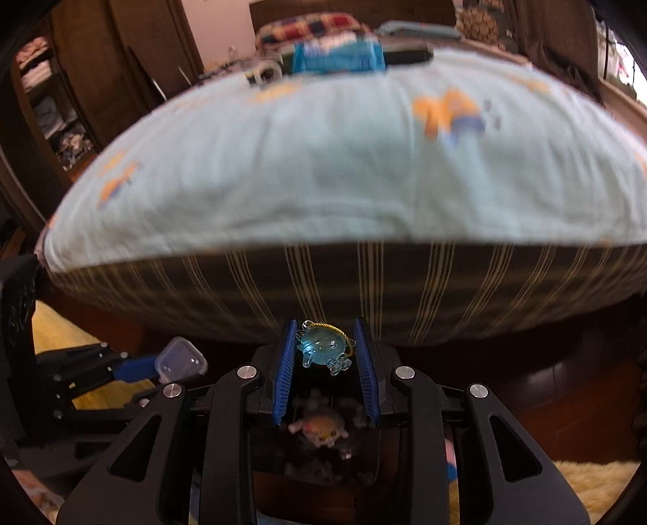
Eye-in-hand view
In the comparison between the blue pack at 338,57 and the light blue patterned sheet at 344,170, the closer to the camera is the light blue patterned sheet.
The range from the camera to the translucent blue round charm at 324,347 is five inches.
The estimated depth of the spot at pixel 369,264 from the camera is five inches.
